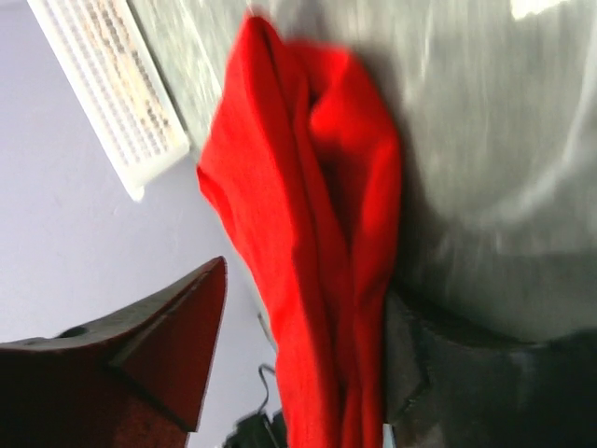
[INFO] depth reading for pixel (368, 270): 4.3 inches
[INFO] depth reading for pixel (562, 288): 2.8 inches
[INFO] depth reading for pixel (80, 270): 27.9 inches
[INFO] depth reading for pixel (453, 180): 3.4 inches
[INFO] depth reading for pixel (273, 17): 5.2 inches
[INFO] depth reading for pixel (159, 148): 20.7 inches
